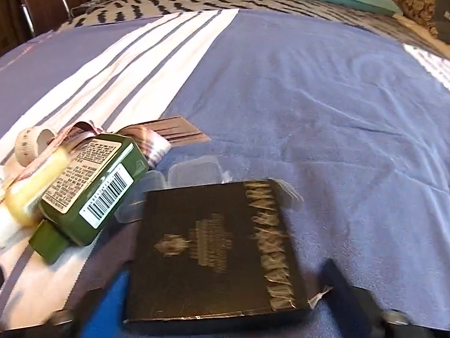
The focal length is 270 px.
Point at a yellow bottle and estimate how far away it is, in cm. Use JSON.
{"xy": [18, 212], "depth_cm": 12.8}
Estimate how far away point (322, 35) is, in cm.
43.0
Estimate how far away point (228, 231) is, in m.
0.11
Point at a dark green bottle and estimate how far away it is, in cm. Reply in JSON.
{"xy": [83, 198], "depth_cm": 12.0}
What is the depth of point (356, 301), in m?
0.08
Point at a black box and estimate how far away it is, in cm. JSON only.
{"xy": [215, 264], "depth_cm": 10.3}
